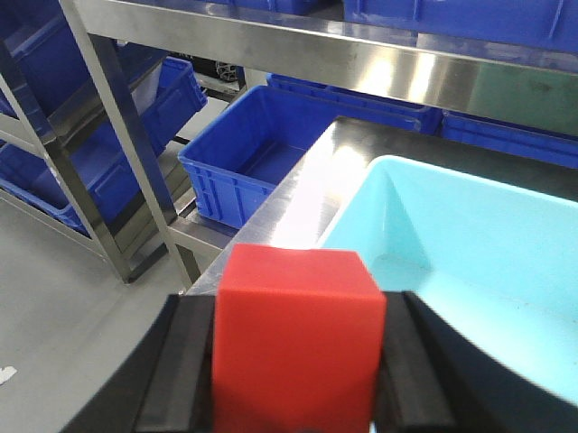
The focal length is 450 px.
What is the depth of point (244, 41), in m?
0.522
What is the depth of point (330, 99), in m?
1.002
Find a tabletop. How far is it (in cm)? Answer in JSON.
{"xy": [312, 199], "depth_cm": 43.9}
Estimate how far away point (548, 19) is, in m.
0.433
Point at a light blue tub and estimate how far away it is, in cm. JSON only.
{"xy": [470, 244], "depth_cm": 33.1}
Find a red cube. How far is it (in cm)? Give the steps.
Pixel: (298, 338)
Edges: (213, 337), (381, 347)
Apparent size = √((381 − 213)² + (347 − 337)²) = 168 px
Physical size ≈ 3.4 cm
Depth = focal length × physical size ÷ apparent size = 450 × 3.4 ÷ 168 = 9.1 cm
